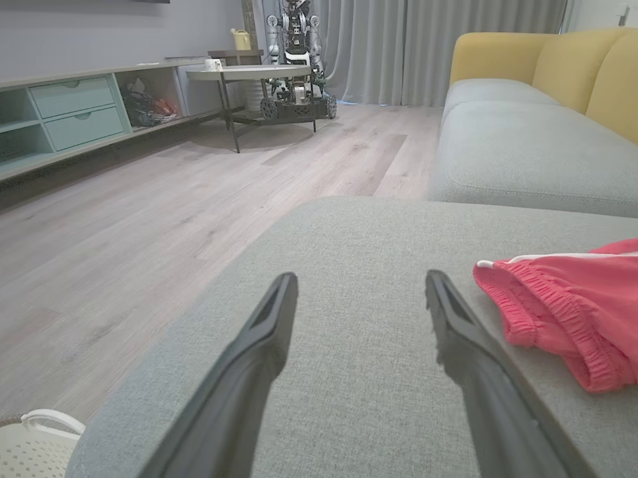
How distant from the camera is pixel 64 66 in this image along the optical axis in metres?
2.014

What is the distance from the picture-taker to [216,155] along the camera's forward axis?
84.80 inches

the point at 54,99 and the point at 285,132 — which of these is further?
the point at 285,132

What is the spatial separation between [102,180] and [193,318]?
1.888m

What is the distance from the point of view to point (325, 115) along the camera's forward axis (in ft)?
9.896

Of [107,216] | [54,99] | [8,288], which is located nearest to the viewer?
[8,288]

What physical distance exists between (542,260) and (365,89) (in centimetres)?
393.0

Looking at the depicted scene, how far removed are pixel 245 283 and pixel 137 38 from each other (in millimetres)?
2753

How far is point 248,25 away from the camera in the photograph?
3202 mm

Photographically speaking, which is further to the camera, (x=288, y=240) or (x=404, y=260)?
(x=288, y=240)

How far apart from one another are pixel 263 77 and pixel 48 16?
118.1cm

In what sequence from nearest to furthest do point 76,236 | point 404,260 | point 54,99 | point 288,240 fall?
point 404,260
point 288,240
point 76,236
point 54,99

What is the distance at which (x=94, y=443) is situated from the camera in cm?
24.5

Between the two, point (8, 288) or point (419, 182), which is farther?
point (419, 182)

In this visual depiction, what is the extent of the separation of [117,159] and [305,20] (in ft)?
5.785

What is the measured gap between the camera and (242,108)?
3.441 meters

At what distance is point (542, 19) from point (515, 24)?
243 mm

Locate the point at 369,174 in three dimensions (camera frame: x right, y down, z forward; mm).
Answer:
(267, -342, 1715)

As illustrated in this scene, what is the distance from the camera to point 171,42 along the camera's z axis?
104.76 inches

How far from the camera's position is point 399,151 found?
204.1cm

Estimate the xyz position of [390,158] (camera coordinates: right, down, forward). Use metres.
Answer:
(0.433, -0.489, 1.950)

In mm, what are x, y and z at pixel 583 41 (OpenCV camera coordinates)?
(1296, -985, 1444)

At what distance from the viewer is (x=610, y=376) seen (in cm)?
18.0
